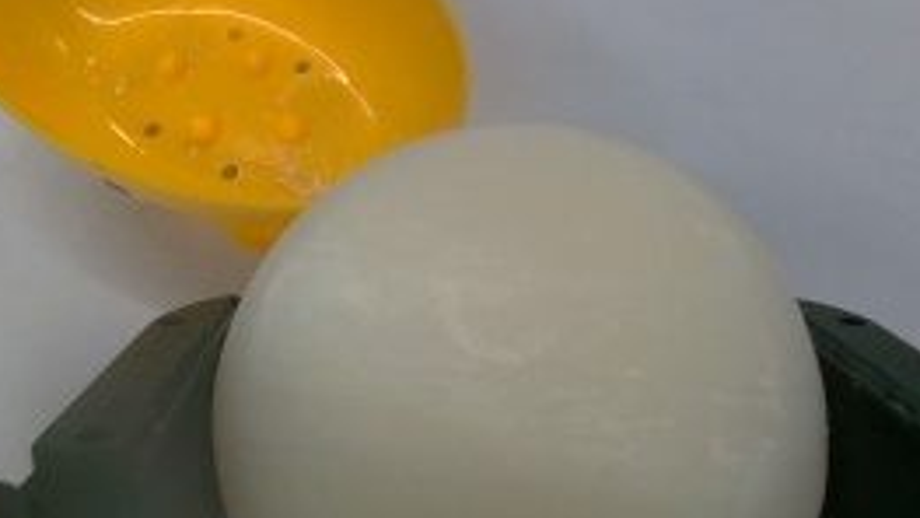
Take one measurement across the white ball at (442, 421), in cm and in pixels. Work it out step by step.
Physical span ≈ 6.3 cm
Opposite edges: (218, 421), (823, 421)
Apparent span = 823 − 218 = 605 px
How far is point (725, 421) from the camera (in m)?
0.072
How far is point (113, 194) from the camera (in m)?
0.205
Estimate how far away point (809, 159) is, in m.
0.190
